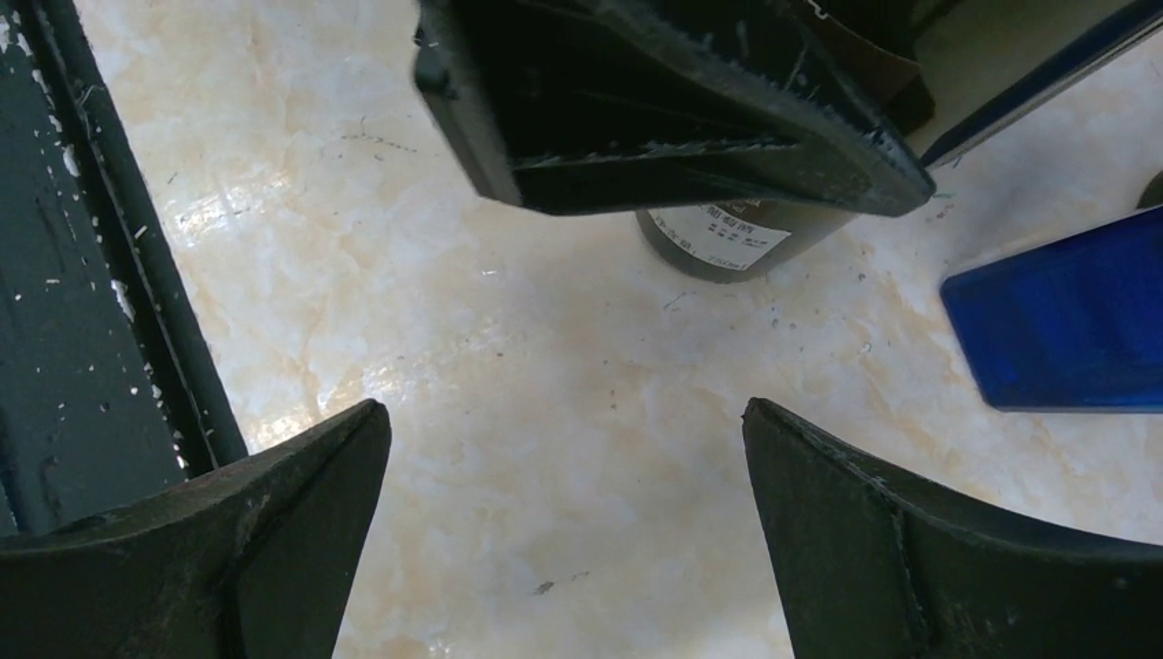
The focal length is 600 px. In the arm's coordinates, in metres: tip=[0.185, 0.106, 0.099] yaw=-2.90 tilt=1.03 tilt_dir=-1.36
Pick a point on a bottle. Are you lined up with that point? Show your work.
Bottle: at (724, 240)
Going straight down, the gripper lands at: (556, 420)
Error right in the picture ~ 0.051 m
Error up in the picture ~ 0.056 m
Picture right, in the arm's axes = (cos(yaw), sin(yaw)) = (cos(-2.90), sin(-2.90)) = (-0.971, -0.239)
Picture up, in the arm's axes = (-sin(yaw), cos(yaw)) = (0.239, -0.971)
Move = error right * picture right + error up * picture up = 0.051 * (-0.971, -0.239) + 0.056 * (0.239, -0.971) = (-0.036, -0.067) m
Target = tip + move = (0.185, 0.106) + (-0.036, -0.067) = (0.149, 0.039) m
Distance to move = sqrt((-0.036)**2 + (-0.067)**2) = 0.076 m
Lined up (within 0.02 m)? 0.076 >= 0.02, so no
